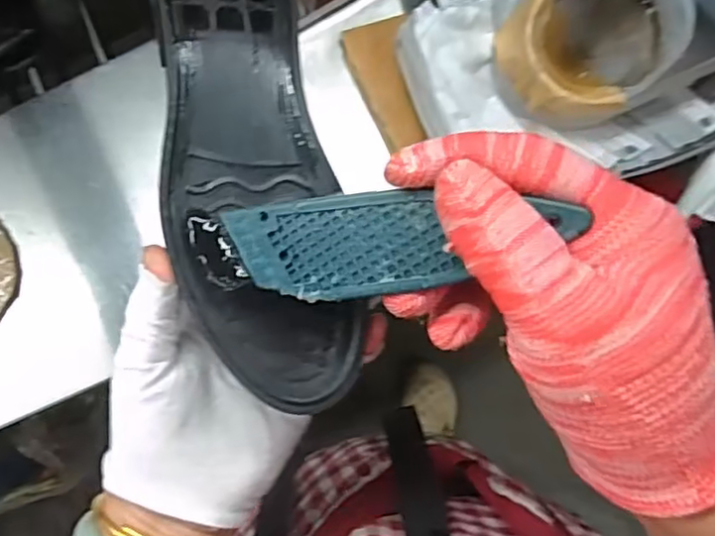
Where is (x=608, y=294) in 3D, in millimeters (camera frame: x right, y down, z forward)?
(68, 6, 195)

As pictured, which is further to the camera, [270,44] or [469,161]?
[270,44]

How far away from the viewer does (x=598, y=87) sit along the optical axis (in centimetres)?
42.5

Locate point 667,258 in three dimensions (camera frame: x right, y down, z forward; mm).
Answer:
(86, -4, 201)

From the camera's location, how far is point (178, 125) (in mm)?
248

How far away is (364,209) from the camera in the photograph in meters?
0.22

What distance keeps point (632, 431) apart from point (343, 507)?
0.776 ft

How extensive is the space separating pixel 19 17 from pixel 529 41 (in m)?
0.52

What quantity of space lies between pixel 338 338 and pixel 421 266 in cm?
6.1

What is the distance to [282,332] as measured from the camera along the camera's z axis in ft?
0.86

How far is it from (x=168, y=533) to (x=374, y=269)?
0.475ft

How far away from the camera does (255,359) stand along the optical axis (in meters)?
0.26

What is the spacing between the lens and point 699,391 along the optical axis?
20.5cm

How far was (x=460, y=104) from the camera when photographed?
0.45m

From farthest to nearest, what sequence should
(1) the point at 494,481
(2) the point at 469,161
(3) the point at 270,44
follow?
(1) the point at 494,481 > (3) the point at 270,44 > (2) the point at 469,161

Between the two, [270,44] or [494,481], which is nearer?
[270,44]

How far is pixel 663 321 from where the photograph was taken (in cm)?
19.6

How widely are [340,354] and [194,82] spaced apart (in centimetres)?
12.5

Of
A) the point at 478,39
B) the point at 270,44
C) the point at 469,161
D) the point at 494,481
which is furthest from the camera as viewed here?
the point at 478,39

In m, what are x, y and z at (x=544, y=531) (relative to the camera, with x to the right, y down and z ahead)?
(0.100, 0.145, 0.394)

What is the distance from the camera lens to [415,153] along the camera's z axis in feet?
0.69

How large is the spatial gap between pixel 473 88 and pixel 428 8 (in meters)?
0.06

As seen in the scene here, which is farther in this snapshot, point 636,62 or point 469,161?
point 636,62
